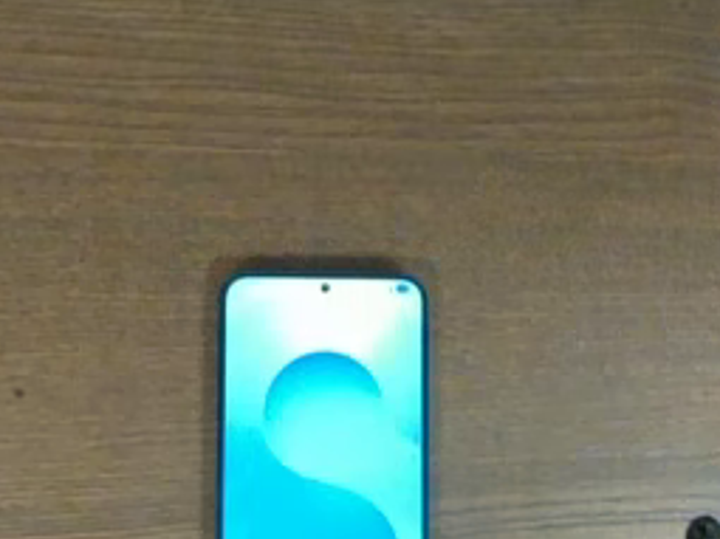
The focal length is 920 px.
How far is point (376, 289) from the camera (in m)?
0.334
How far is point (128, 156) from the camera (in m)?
0.337
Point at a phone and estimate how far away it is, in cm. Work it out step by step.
Pixel: (326, 334)
Edges: (221, 500), (427, 500)
Span in pixels = 427 - 221 = 206 px
True span ~ 7.4 cm
Distance from the camera = focal length * true span / span in pixels = 920 * 7.4 / 206 = 33.0 cm
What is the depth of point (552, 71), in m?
0.361
